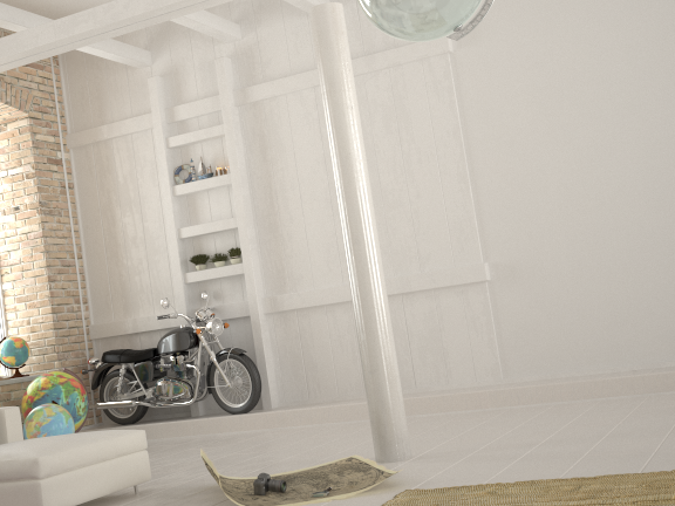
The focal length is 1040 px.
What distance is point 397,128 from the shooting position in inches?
411

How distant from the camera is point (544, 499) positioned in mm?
4953

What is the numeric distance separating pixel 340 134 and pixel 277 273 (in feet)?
13.4

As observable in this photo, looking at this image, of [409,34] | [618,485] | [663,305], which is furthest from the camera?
[663,305]

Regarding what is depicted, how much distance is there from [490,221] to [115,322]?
4.38 meters

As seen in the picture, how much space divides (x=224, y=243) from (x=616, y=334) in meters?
4.10

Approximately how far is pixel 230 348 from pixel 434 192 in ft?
8.45

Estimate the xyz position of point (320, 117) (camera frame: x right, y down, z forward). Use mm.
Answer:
(-181, -1397, 10767)

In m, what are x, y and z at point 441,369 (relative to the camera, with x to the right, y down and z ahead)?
(0.99, 1.12, 10.26)

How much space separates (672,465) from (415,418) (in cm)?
427

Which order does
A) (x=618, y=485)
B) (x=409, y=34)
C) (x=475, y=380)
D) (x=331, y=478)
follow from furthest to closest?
(x=475, y=380)
(x=331, y=478)
(x=618, y=485)
(x=409, y=34)

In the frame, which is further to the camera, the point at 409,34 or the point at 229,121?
the point at 229,121

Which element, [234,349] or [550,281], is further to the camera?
[234,349]

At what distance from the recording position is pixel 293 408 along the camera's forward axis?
10.4 meters

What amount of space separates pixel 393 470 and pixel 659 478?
1.85 meters

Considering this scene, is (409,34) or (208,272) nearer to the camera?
(409,34)

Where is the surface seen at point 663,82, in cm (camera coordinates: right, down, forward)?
(287, -151, 952)

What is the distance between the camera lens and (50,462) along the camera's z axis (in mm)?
6027

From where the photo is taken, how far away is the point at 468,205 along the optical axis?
1016cm

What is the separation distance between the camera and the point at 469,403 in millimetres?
9569

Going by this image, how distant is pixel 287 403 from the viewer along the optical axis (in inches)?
427

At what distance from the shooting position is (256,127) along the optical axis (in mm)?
11057

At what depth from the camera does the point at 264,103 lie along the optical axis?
11015 millimetres
